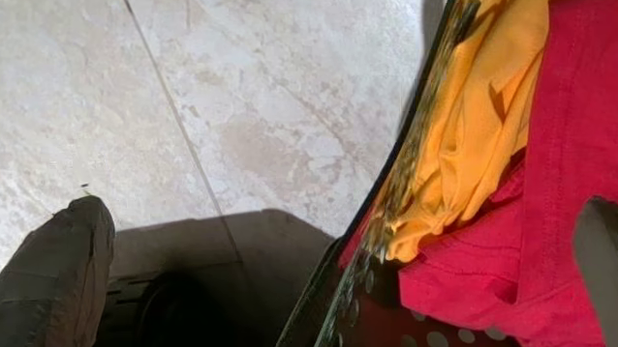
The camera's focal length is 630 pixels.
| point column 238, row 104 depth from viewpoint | 51.6 cm |
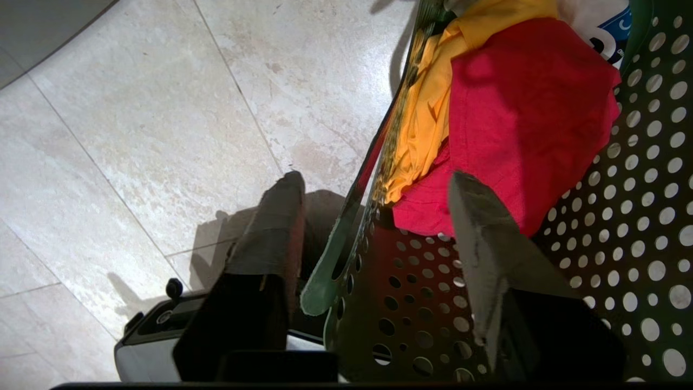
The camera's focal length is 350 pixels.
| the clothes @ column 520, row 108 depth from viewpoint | 34.3 cm |
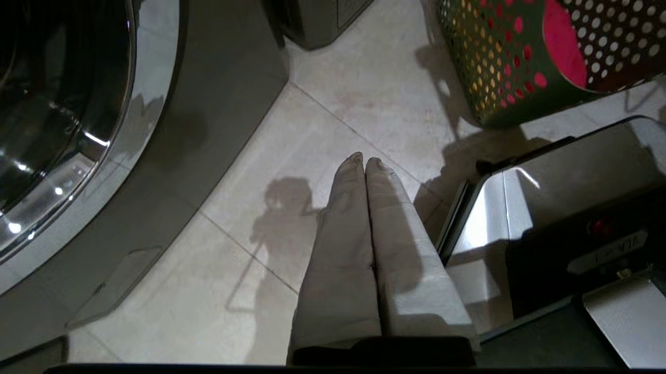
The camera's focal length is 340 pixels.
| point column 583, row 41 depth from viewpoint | 60.0 cm |
